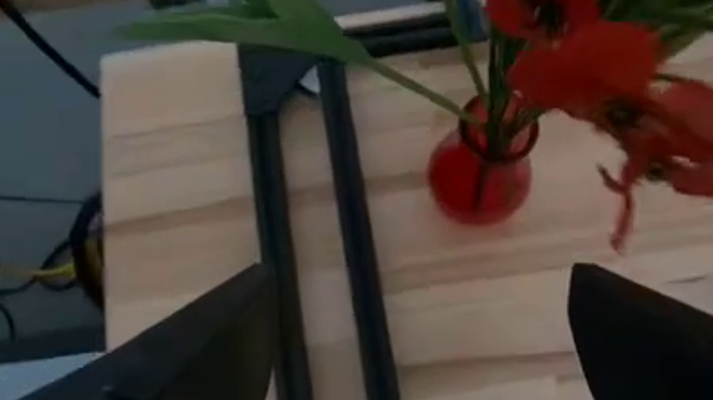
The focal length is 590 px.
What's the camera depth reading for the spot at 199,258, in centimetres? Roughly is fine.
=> 40
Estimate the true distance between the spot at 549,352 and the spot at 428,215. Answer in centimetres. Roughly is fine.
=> 12
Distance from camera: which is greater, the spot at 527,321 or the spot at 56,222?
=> spot at 56,222
